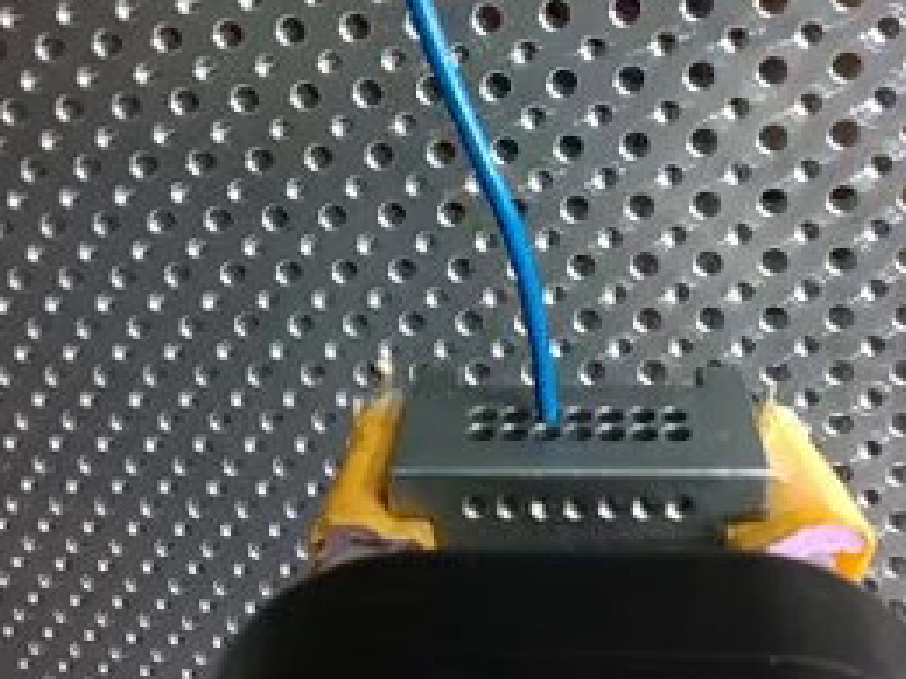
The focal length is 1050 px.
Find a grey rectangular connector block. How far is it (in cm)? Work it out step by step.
Location: (645, 474)
Endpoints: (393, 458), (764, 458)
Apparent span = 764 − 393 = 371 px
Real span ≈ 4.1 cm
Depth = focal length × real span ÷ apparent span = 1050 × 4.1 ÷ 371 = 11.6 cm
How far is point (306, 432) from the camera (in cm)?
38.4
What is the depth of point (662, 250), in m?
0.328
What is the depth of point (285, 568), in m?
0.421
